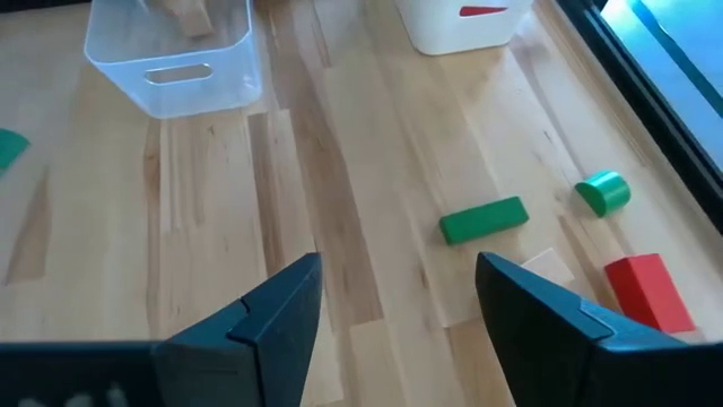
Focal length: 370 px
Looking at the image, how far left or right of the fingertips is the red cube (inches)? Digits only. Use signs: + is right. 8.1
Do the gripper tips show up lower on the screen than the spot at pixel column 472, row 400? no
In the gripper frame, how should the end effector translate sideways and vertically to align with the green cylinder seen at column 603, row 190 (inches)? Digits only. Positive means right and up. 8.0, -1.9
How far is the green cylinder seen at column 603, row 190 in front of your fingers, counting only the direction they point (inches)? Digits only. 8.6
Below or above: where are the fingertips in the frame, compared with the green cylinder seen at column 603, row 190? below
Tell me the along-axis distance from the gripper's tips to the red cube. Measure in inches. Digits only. 5.7
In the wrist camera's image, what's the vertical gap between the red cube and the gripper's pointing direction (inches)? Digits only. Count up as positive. -4.3
